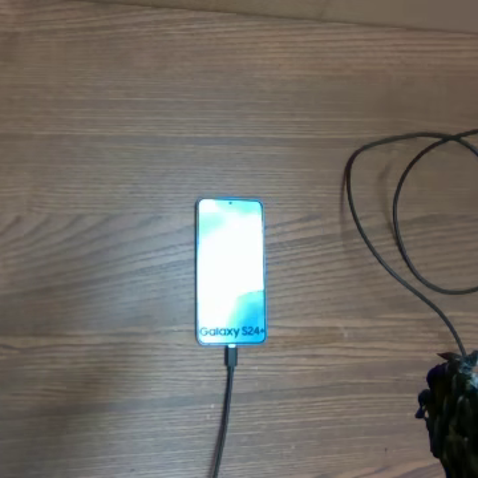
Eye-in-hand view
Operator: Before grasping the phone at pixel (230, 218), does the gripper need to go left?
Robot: no
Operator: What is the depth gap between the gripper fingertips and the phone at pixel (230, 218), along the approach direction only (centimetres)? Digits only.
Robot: 36.9
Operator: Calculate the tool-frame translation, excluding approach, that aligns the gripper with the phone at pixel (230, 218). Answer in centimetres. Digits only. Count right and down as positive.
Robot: (3.9, 11.7)
